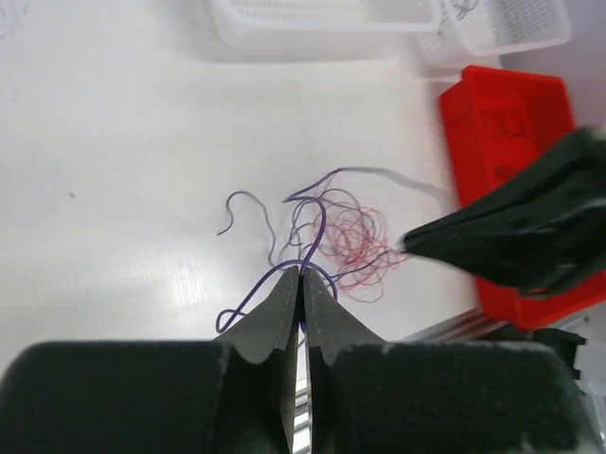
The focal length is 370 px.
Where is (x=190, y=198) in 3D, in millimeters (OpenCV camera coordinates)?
(-124, -47, 451)

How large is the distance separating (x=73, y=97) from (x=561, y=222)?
1.540ft

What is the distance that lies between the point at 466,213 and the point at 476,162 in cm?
41.2

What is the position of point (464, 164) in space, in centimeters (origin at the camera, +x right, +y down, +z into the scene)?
(29.2, -12.5, 62.2)

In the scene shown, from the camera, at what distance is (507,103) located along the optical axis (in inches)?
29.22

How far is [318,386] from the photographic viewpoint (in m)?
0.046

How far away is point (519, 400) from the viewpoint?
0.097 ft

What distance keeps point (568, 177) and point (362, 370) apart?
232 millimetres

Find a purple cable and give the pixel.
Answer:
(324, 219)

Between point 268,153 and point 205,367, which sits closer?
point 205,367

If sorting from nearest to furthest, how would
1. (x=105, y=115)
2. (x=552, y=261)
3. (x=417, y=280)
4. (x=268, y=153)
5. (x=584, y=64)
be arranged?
(x=552, y=261) → (x=105, y=115) → (x=268, y=153) → (x=417, y=280) → (x=584, y=64)

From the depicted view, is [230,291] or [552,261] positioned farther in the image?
[230,291]

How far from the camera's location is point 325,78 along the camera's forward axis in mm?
560

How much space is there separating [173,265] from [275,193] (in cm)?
16.0

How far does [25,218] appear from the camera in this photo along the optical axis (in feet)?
1.244

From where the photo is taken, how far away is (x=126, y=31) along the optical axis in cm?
44.6

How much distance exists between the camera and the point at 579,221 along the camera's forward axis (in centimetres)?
19.1

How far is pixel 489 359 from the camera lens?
0.032m
